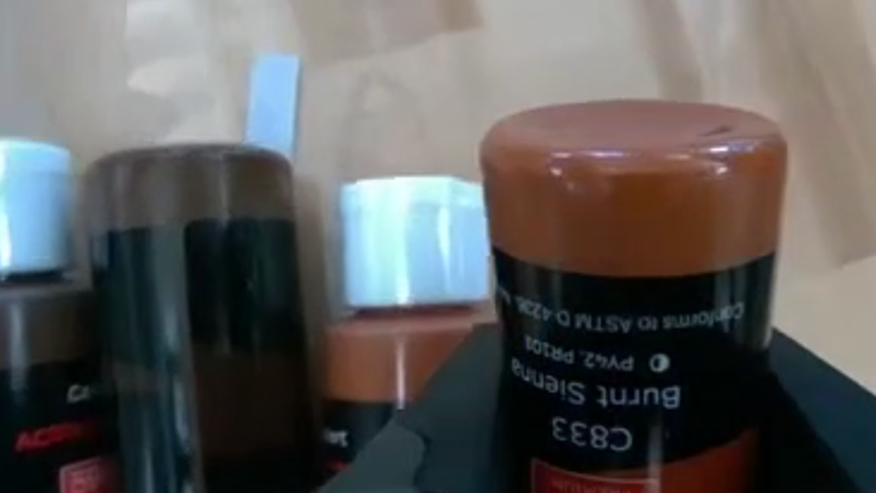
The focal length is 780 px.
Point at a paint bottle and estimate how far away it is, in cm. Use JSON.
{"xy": [630, 183], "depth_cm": 7.3}
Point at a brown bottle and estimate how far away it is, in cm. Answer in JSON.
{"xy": [195, 240], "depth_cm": 12.7}
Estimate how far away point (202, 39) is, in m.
0.159
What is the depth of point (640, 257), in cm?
7.5
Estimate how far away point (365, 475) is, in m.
0.066
